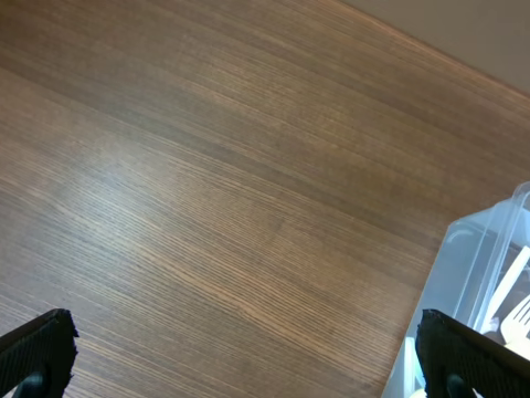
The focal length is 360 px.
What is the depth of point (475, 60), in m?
0.416
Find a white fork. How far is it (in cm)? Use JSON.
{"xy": [518, 322], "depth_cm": 34.8}
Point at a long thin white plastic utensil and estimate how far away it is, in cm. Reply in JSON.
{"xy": [513, 272], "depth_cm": 35.6}
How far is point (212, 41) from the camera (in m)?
0.400
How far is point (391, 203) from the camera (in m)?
0.371
